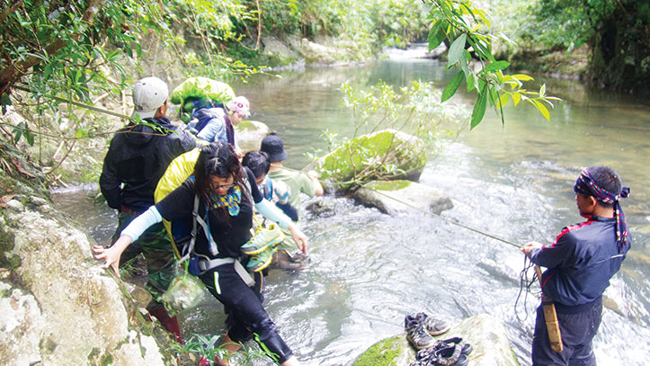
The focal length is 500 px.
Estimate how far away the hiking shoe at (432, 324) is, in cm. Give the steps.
Edge pixels: (419, 315), (450, 325)
True span across the view ≈ 22.3 cm
Span in the image = √((450 − 419)² + (325 − 315)²) = 33 px
Distance = focal length × true span / span in the image = 500 × 22.3 / 33 = 337.9 cm
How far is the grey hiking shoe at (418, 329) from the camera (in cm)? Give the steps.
Edge pixels: (408, 315), (421, 349)
True span across the view ≈ 24.3 cm
Span in the image = √((421 − 408)² + (349 − 315)²) = 36 px
Distance = focal length × true span / span in the image = 500 × 24.3 / 36 = 337.5 cm
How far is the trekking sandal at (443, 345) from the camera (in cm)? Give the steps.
Edge pixels: (416, 353), (472, 347)
True span across the view ≈ 34.0 cm
Span in the image = √((472 − 416)² + (353 − 347)²) = 56 px
Distance = focal length × true span / span in the image = 500 × 34.0 / 56 = 303.6 cm
